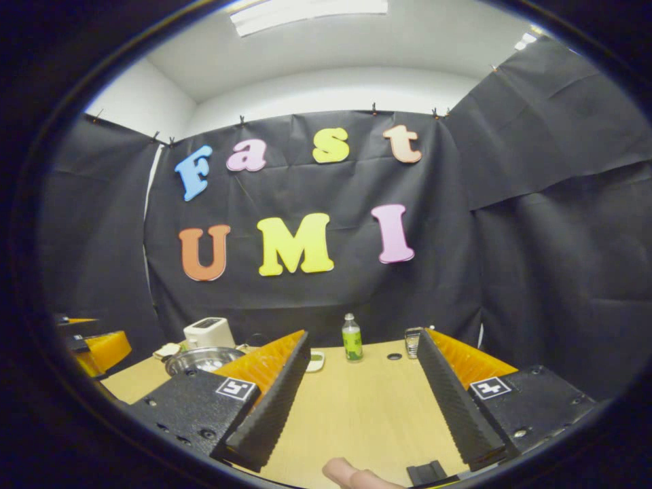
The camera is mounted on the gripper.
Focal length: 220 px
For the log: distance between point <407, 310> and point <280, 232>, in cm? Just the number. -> 75.3
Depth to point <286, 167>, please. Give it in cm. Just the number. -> 111.3
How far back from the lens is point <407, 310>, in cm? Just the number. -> 95.4
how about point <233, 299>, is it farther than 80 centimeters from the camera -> yes
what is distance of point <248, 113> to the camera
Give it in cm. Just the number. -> 122.7
